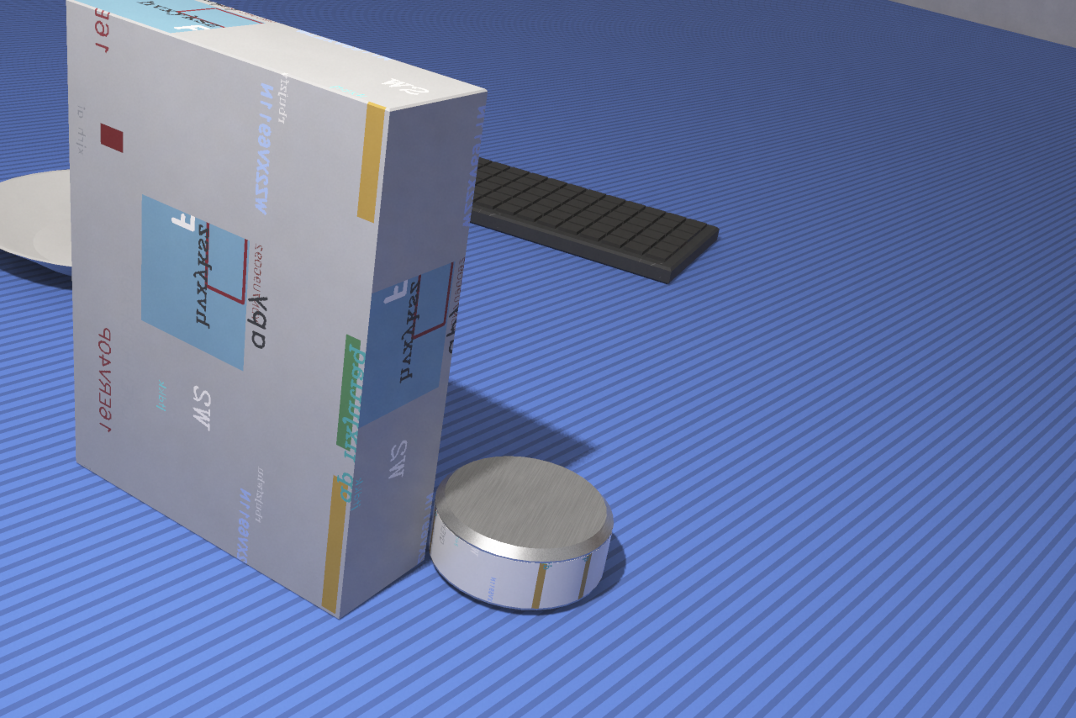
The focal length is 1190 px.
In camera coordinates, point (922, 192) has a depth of 128 cm.
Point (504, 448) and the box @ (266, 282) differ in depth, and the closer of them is the box @ (266, 282).
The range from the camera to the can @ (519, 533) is 53 cm.
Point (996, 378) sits 86 cm from the camera.
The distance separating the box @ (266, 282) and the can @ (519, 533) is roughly 16 cm.
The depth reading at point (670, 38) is 186 cm.
